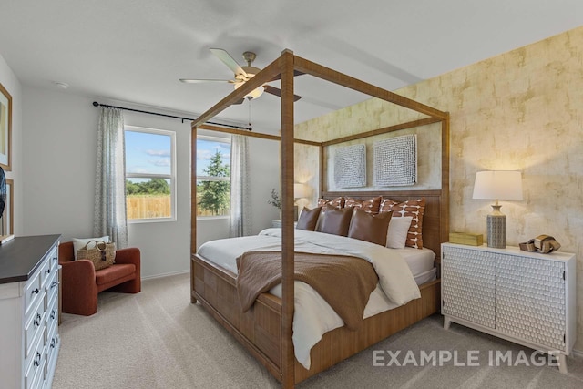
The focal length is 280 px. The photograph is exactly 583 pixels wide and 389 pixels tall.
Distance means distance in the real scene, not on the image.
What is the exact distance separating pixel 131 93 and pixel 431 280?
14.1ft

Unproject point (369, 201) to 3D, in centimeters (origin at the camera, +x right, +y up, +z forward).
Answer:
(104, -10, 375)

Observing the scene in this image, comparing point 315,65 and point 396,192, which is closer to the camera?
point 315,65

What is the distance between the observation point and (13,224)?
3.02 metres

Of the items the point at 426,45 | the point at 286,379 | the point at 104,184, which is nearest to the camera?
the point at 286,379

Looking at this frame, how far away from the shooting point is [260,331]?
83.4 inches

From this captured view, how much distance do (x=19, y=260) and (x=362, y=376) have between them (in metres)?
2.25

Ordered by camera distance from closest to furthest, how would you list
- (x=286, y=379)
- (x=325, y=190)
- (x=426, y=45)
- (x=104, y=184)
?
(x=286, y=379) → (x=426, y=45) → (x=104, y=184) → (x=325, y=190)

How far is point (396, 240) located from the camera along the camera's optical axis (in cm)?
310

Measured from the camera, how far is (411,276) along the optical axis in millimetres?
2494

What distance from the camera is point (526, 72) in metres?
2.57

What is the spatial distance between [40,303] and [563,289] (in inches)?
137

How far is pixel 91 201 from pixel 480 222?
482 cm

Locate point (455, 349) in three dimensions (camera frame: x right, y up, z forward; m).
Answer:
(1.39, -1.31, 2.39)

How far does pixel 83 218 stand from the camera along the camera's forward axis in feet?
12.6

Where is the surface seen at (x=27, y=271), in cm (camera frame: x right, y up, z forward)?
(-118, -35, 126)

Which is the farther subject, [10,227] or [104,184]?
[104,184]

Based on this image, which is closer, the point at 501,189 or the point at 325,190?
the point at 501,189

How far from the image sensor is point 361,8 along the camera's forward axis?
203 centimetres

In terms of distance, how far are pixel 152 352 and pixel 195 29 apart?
2673 mm

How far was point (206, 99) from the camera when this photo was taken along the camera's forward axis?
3998 mm

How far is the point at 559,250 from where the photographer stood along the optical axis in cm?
238

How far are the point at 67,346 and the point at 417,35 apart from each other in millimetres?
3994
